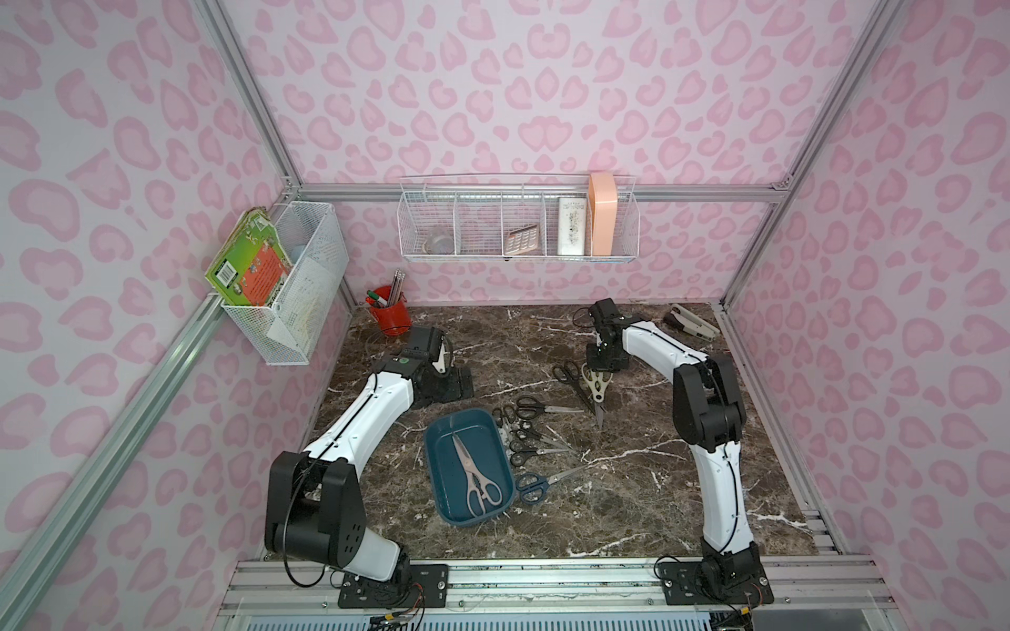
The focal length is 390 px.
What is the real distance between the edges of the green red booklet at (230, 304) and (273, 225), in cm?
18.1
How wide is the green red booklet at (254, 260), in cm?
15.1
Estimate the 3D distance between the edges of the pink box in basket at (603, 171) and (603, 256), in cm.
18.5
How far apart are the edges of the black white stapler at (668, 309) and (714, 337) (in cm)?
14.9
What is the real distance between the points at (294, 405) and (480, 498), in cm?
52.3
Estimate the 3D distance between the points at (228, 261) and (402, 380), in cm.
38.6
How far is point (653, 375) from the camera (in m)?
1.060
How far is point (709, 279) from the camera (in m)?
1.221
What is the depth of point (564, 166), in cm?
95.0
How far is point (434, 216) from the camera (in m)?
1.004
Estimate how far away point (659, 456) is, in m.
0.920
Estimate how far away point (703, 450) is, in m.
0.616
